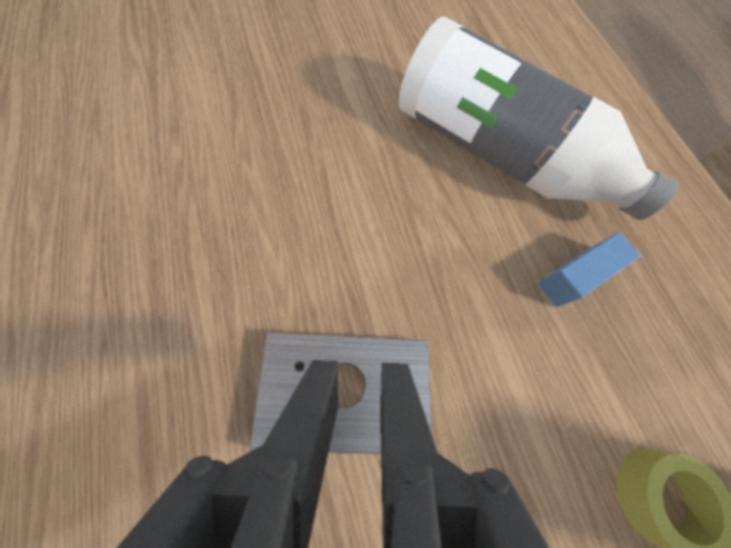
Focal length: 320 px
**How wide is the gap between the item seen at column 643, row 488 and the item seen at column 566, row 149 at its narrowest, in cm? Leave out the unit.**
14

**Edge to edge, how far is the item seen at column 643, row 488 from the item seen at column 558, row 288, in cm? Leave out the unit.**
9

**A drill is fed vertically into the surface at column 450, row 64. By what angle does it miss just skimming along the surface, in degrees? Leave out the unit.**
53

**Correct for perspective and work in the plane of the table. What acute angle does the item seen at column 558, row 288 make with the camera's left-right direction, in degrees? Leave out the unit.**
31

